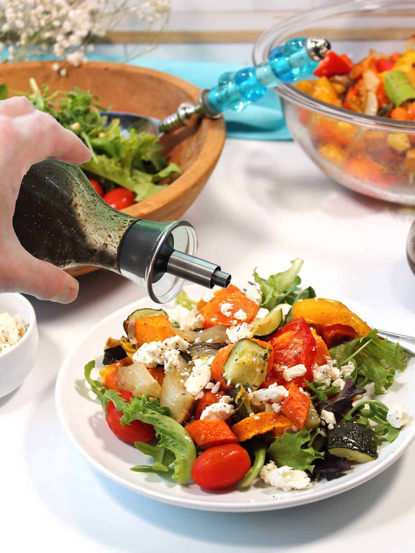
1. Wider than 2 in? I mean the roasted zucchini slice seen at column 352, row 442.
No
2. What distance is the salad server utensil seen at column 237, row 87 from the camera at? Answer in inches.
34
